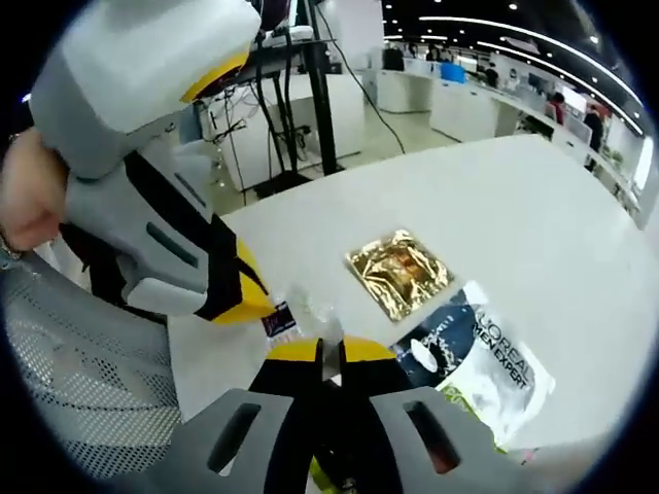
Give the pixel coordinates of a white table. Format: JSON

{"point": [494, 196]}

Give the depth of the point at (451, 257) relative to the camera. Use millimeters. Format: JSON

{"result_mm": 155}

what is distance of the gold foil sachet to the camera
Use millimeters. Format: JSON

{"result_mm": 152}

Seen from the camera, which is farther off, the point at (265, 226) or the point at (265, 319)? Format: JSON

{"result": "point at (265, 226)"}

